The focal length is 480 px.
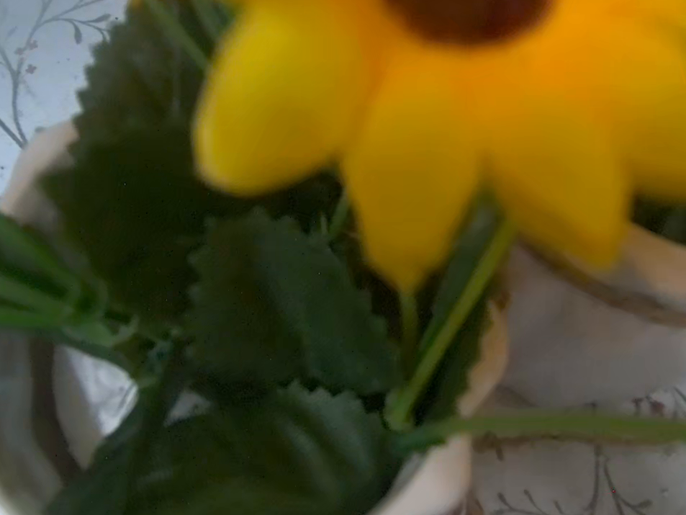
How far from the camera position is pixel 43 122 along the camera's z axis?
186 mm

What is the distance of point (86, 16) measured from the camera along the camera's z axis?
0.21 metres

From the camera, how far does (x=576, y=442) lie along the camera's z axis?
5.31 inches

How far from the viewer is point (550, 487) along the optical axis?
0.13 m

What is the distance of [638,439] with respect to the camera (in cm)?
13.4
